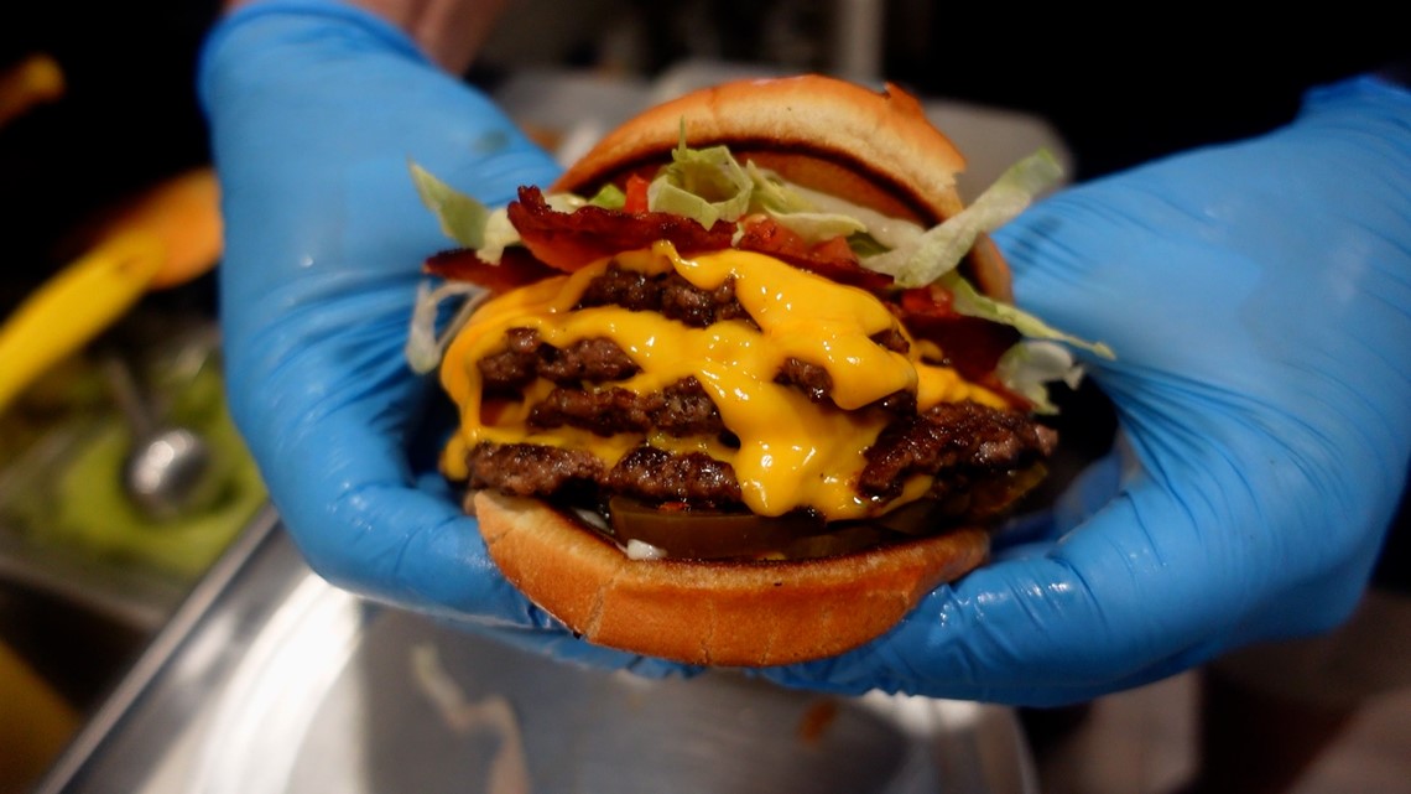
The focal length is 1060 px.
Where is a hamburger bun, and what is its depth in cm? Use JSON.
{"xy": [748, 585], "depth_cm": 20.2}
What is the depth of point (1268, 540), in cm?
23.0
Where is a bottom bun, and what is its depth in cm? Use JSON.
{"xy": [714, 590], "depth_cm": 20.1}
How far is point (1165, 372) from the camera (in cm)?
24.8
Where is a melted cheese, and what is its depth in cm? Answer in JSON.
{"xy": [725, 370], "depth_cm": 20.9}
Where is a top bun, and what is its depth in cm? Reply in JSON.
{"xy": [805, 148], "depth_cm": 22.3}
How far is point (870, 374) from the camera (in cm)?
20.3
